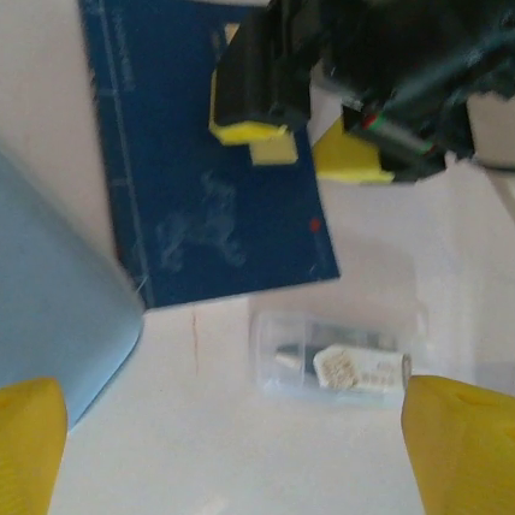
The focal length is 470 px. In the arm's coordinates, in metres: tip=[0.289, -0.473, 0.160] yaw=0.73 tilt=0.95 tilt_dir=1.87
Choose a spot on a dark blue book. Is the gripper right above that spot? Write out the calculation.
Dark blue book: pixel (209, 225)
Going straight down, the gripper lands at: (90, 403)
Gap right in the picture ~ 0.056 m
Gap up in the picture ~ 0.088 m
Picture right, in the arm's axes = (cos(yaw), sin(yaw)) = (cos(0.73), sin(0.73)) = (0.745, 0.667)
Picture up, in the arm's axes = (-sin(yaw), cos(yaw)) = (-0.667, 0.745)
Move = gap right * picture right + gap up * picture up = 0.056 * (0.745, 0.667) + 0.088 * (-0.667, 0.745) = (-0.017, 0.103) m
Goal = tip + move = (0.289, -0.473) + (-0.017, 0.103) = (0.272, -0.370) m
Distance to move = sqrt((-0.017)**2 + 0.103**2) = 0.104 m
Lined up (within 0.02 m)? 0.104 >= 0.02, so no
